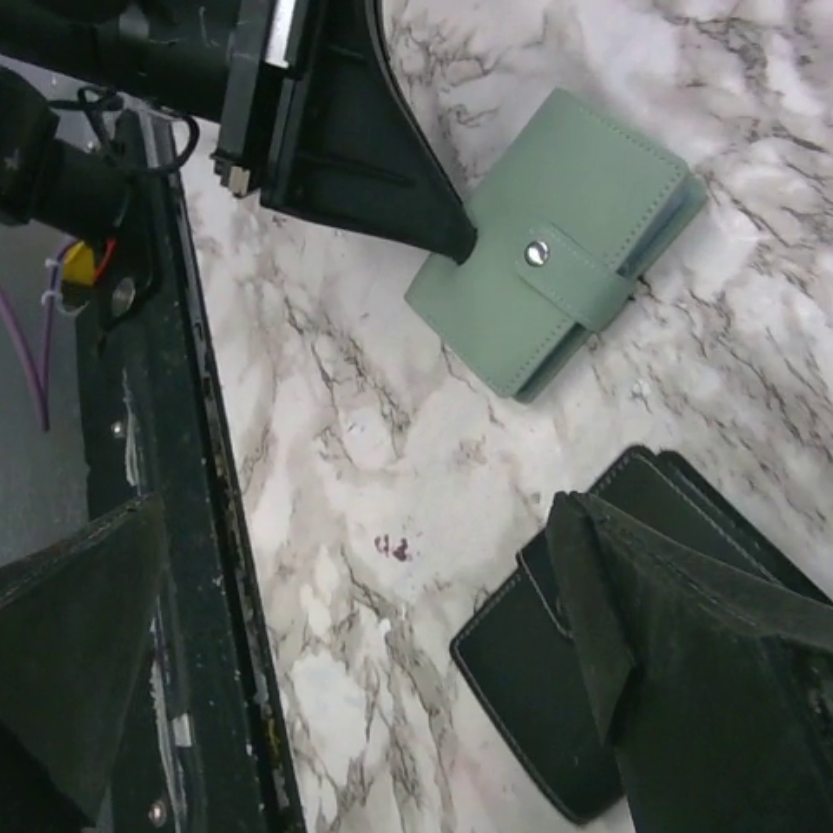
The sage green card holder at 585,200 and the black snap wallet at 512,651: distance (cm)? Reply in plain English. roughly 16.4 cm
